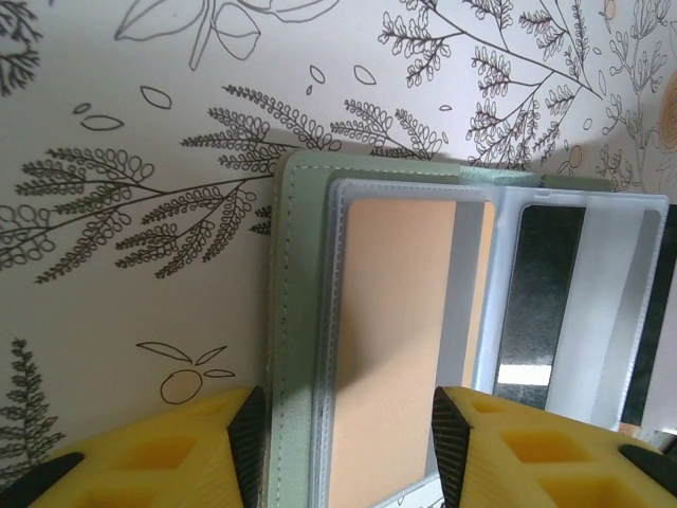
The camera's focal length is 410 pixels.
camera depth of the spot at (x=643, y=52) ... 17.5 cm
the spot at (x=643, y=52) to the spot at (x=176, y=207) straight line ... 20.3 cm
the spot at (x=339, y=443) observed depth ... 10.3 cm
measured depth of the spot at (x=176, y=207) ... 8.0 cm
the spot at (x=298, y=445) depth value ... 9.8 cm
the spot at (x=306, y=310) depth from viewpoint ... 9.3 cm
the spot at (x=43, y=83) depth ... 6.4 cm
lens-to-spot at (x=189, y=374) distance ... 8.8 cm
